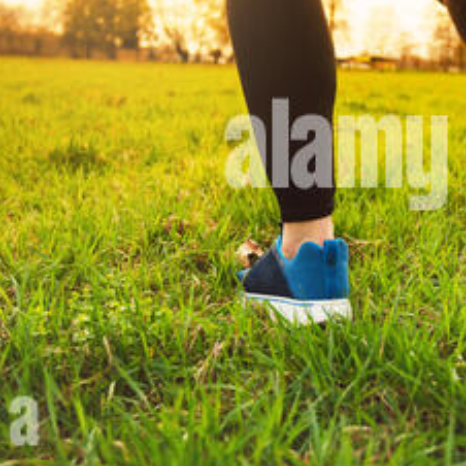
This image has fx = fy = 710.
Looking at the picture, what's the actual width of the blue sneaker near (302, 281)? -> 89 millimeters
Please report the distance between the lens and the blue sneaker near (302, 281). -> 801 millimeters
